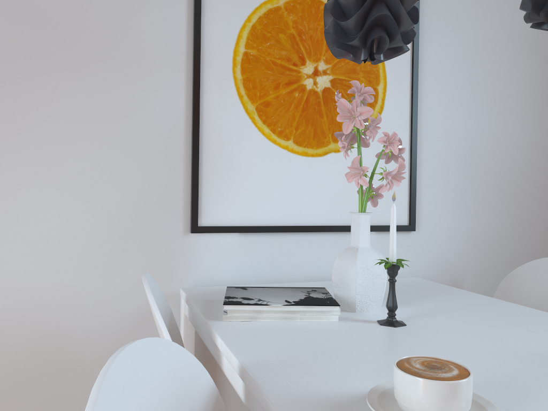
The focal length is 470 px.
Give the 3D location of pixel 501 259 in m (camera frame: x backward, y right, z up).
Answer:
(-1.82, 0.93, -0.23)

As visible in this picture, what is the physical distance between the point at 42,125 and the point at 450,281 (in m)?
1.47

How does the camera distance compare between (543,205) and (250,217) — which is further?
(543,205)

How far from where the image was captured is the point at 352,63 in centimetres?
161

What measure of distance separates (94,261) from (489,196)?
143 centimetres

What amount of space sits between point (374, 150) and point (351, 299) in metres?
0.66

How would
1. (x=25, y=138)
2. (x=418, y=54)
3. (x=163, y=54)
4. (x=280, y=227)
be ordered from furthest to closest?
(x=418, y=54), (x=280, y=227), (x=163, y=54), (x=25, y=138)

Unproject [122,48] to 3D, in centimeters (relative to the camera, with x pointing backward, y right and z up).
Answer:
(-138, -40, 44)

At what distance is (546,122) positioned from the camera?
1885mm

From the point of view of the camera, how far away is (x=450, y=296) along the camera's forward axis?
135cm

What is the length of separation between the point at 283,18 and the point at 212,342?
3.41 ft

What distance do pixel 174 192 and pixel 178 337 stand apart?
0.43m

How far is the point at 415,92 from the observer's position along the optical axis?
168 cm

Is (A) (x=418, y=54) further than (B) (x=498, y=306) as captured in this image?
Yes

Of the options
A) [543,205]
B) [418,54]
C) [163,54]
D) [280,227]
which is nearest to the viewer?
[163,54]

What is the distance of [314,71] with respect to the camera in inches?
61.5

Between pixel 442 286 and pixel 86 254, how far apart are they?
109 centimetres

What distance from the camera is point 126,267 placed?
4.58 feet

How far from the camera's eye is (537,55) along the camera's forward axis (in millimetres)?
1865

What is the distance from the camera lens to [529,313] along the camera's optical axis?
3.80ft

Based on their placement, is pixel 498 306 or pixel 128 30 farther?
pixel 128 30

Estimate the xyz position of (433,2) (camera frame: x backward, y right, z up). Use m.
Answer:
(-1.71, 0.63, 0.71)

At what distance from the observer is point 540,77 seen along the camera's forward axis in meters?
1.87
